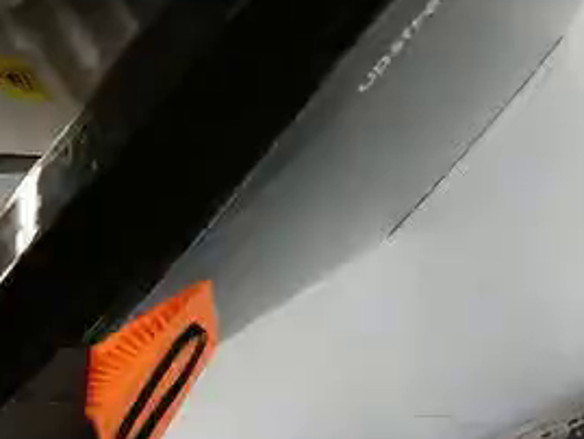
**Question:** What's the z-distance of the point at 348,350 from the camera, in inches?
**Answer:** 38.6 inches

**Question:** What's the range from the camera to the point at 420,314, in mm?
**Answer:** 925 millimetres

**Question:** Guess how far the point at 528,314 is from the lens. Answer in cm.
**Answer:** 85.9 centimetres

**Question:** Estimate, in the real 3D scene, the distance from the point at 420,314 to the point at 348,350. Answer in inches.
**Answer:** 6.0 inches

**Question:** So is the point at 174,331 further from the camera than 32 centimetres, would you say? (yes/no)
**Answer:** no

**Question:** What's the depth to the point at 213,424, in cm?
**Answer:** 109.8 centimetres

